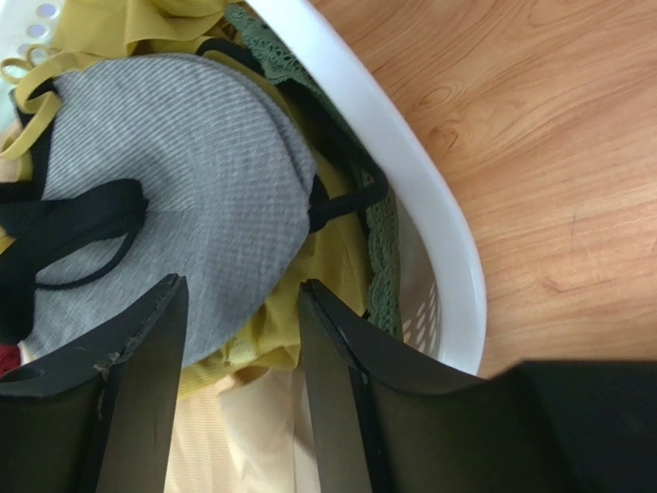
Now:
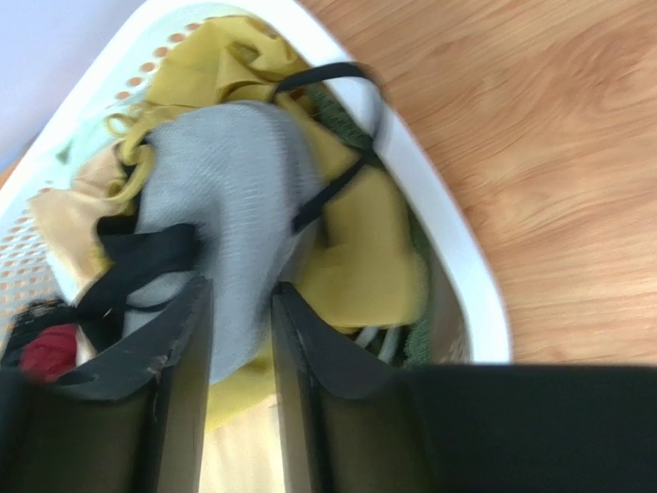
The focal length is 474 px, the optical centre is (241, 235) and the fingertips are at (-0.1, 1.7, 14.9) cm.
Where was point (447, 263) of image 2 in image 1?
[407, 198]
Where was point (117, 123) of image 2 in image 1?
[15, 70]
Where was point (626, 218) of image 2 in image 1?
[618, 115]
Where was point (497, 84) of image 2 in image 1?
out of view
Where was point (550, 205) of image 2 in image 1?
[527, 112]
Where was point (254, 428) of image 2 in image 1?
[204, 414]
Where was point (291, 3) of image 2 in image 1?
out of view
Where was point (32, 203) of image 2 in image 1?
out of view
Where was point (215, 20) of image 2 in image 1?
out of view
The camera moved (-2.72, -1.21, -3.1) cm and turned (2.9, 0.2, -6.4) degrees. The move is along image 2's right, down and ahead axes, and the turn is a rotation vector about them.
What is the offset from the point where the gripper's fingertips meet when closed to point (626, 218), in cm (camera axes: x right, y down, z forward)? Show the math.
Match in image 1: (618, 115)
Lens distortion: small
With the camera's turn undone = (618, 115) rotated by (-2.9, -0.2, 6.4) degrees = (621, 182)
Shift in y = 182 − 218 = -36 px
Pixels from centre = 182 − 235 = -53 px
Depth = (focal length × move down − pixels from centre × move ahead) / shift = (474 × (-1.21) − (-53) × (-3.1)) / (-36) = (-573.54 − 164.3) / (-36) = -737.84 / (-36) = 20.5 cm
Right of the camera ≈ 16.9 cm
Down from the camera ≈ -0.8 cm
Offset = (right, down, depth) − fingertips = (16.9, -0.8, 20.5) − (-0.1, 1.7, 14.9) = (17.0, -2.5, 5.6) cm
Is that point where the fingertips would close? no
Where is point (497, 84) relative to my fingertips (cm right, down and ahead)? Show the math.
Match in image 1: out of view, so can't triangulate
Depth ≈ 22.2 cm
Right of the camera = (x − centre x) × depth / focal length = (497 − 241) × 22.2 / 474 = 12.0 cm
Down from the camera = (y − centre y) × depth / focal length = (84 − 235) × 22.2 / 474 = -7.1 cm
Offset = (right, down, depth) − fingertips = (12.0, -7.1, 22.2) − (-0.1, 1.7, 14.9) = (12.1, -8.8, 7.3) cm
Is that point where the fingertips would close? no
